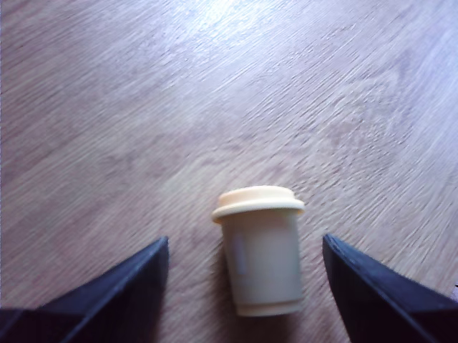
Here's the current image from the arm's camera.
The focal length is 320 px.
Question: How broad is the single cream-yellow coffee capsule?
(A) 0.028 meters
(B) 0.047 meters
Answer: A

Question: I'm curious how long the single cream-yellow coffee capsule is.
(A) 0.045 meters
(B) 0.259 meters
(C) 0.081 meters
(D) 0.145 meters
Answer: A

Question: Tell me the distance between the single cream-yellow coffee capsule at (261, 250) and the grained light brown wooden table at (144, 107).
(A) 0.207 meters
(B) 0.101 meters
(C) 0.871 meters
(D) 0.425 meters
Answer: B

